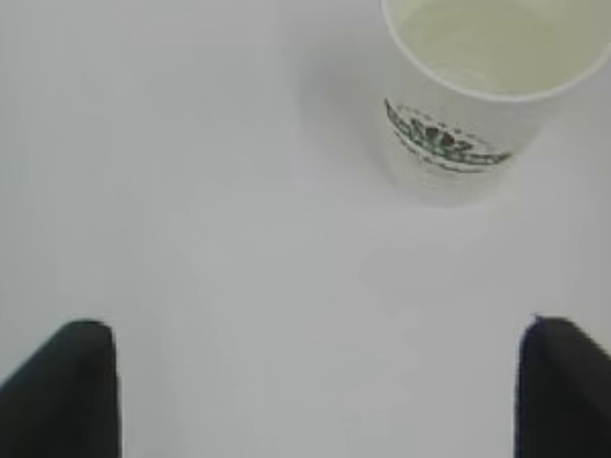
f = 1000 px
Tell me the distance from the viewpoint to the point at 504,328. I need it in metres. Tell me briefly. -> 0.428 m.
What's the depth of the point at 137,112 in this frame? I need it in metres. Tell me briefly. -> I'd estimate 0.466 m.
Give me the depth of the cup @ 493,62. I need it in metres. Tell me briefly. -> Roughly 0.432 m.
